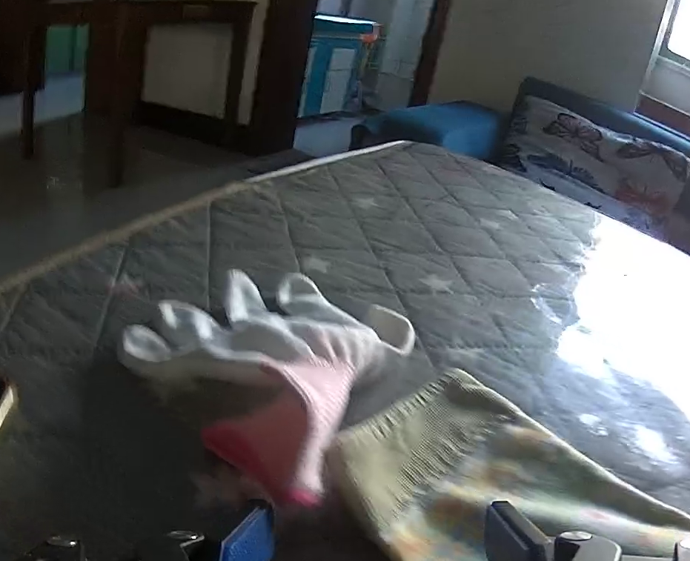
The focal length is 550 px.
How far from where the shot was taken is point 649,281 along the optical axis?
46.3 centimetres

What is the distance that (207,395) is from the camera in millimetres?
220

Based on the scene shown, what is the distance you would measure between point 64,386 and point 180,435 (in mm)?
66

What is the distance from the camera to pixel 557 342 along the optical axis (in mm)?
334

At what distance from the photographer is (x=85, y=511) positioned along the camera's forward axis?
0.175 m

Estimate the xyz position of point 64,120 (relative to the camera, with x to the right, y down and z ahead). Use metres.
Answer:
(-1.819, -1.108, 3.156)

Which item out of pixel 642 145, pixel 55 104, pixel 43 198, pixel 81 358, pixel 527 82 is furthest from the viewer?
pixel 55 104

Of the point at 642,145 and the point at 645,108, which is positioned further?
the point at 645,108

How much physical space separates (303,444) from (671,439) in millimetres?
219

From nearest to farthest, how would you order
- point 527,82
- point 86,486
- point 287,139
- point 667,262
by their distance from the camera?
point 86,486
point 667,262
point 527,82
point 287,139

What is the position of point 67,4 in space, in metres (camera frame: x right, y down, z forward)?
(-1.321, -1.376, 2.157)

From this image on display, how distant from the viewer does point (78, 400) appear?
0.732 ft

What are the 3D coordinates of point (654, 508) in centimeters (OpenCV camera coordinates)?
(13.2, 9.3, 19.3)

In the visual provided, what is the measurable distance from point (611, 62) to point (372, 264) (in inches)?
72.38

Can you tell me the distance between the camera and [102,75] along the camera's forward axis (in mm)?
3022

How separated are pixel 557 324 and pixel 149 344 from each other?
0.857 feet

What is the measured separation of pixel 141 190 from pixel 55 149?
0.872 m

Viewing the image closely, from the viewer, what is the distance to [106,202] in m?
2.117

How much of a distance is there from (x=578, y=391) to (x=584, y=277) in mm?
171

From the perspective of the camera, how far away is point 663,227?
5.185ft

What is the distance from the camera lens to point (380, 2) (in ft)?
12.534
